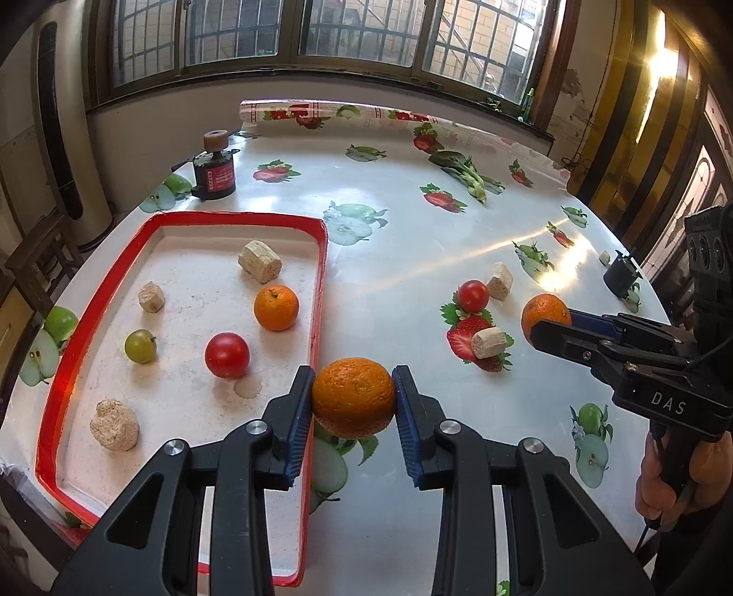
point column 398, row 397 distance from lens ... 10 cm
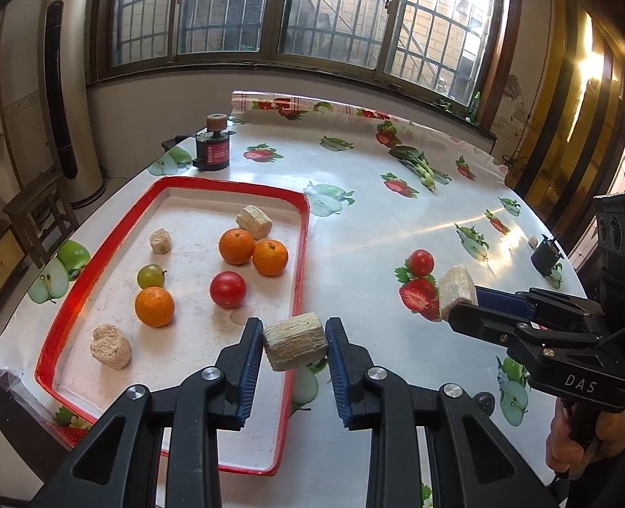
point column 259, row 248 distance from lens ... 24 cm
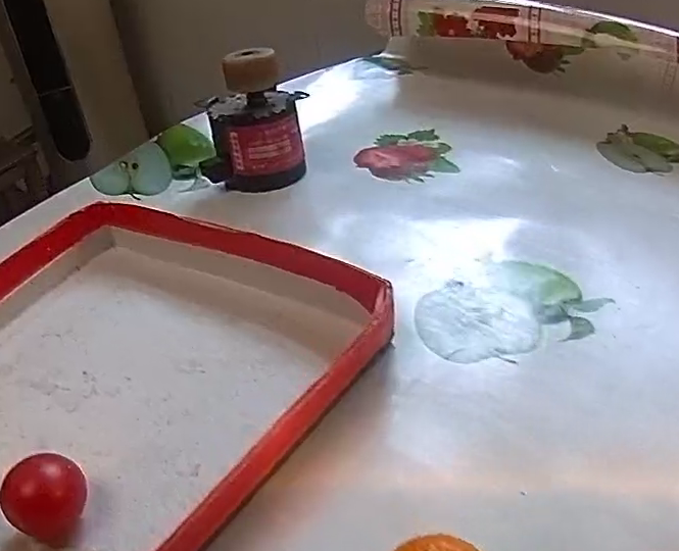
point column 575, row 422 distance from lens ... 24 cm
